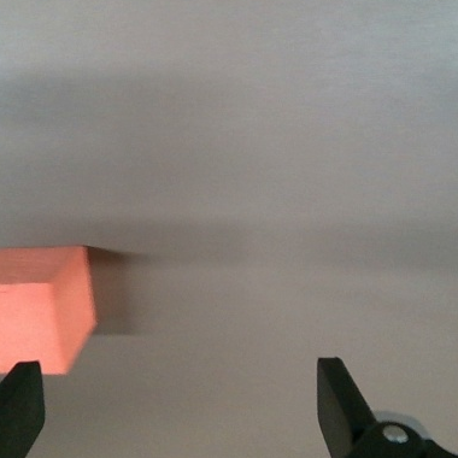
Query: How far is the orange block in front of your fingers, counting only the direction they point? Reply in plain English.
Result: 8.7 cm or so.
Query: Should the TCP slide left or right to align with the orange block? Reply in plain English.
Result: That's left.
